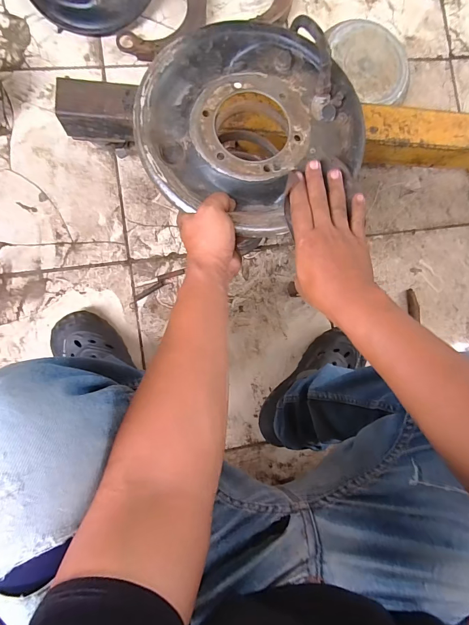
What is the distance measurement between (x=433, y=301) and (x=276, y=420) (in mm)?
461

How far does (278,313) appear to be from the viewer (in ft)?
2.326

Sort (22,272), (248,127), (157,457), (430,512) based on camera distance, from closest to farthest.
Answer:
(157,457) → (430,512) → (248,127) → (22,272)

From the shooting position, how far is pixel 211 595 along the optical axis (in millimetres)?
280

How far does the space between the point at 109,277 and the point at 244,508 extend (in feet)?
1.638

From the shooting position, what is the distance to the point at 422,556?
0.315 metres

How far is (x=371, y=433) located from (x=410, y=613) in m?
0.159

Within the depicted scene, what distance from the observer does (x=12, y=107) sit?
650 millimetres

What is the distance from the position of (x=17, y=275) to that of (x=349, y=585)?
27.34 inches

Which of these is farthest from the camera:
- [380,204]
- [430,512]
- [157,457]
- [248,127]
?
[380,204]

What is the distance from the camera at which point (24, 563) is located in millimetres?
199

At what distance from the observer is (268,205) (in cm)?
41.5

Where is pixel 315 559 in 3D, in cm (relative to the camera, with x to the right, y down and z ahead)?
(7.6, 23.2, 31.7)

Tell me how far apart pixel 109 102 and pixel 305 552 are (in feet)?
2.076

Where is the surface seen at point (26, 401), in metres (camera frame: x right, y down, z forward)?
(-0.135, 0.058, 0.219)

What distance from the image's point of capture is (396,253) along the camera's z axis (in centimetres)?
76.4

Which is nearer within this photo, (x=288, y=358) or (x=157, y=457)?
(x=157, y=457)

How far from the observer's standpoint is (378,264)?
750mm

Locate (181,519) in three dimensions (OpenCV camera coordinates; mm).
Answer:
(-34, 134, 217)

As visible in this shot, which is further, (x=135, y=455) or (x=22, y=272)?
(x=22, y=272)

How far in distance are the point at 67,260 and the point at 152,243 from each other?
168 millimetres

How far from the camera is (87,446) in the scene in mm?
231

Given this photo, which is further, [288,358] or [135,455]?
[288,358]
